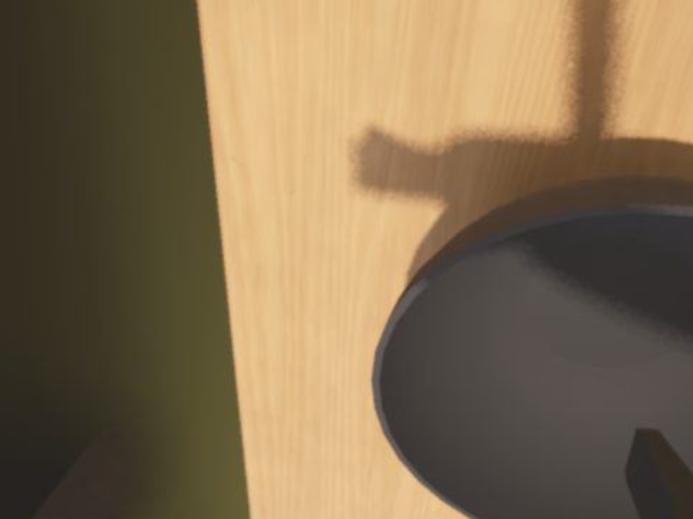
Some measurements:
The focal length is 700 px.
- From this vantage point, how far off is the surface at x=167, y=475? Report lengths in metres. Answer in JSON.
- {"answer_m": 1.224}
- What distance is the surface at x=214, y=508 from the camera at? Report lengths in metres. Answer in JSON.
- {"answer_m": 1.525}
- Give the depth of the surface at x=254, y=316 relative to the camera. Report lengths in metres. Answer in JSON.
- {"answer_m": 0.341}
